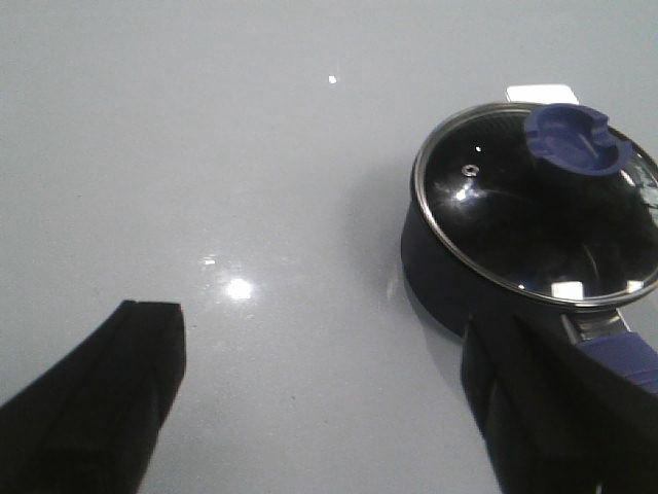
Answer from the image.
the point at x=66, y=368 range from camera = 8 cm
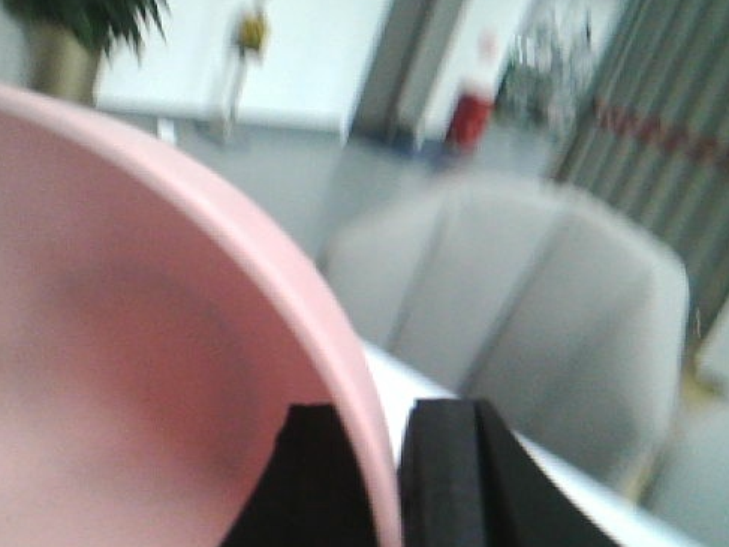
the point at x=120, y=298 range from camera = 15 cm
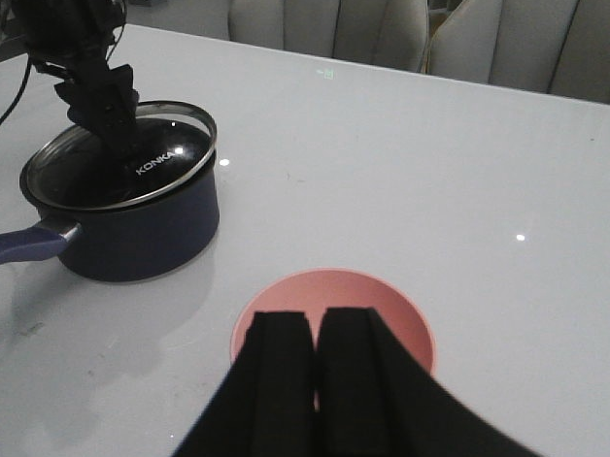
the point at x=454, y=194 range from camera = 55 cm
